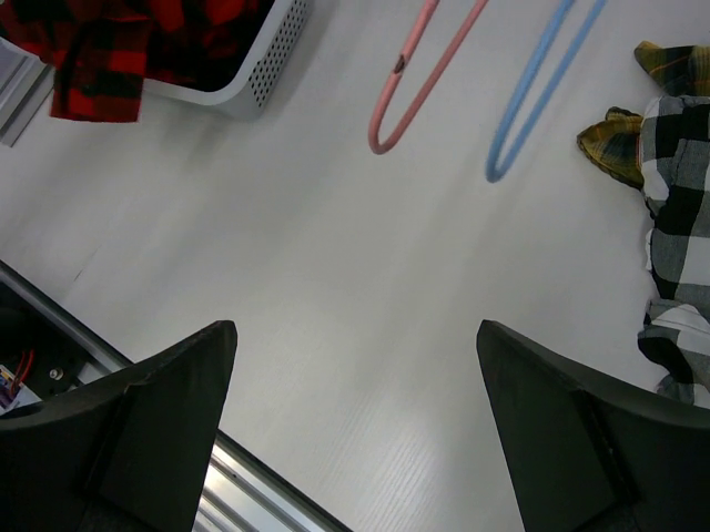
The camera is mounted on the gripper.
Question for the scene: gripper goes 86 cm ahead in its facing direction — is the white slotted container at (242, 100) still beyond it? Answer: no
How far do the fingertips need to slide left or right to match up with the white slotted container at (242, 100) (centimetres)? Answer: left 12.1 cm
